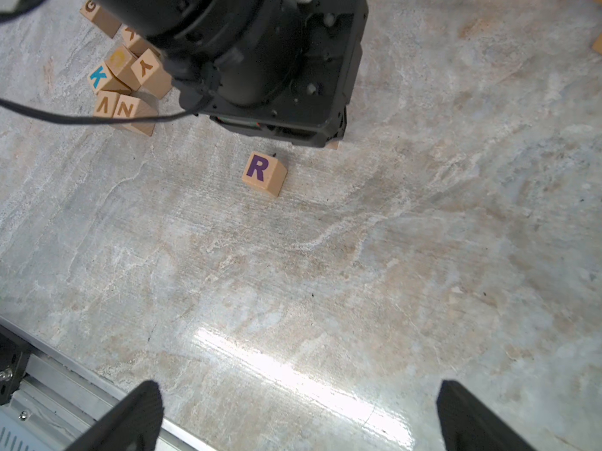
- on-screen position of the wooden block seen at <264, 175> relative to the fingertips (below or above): above
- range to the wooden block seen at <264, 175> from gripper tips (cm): 20.3
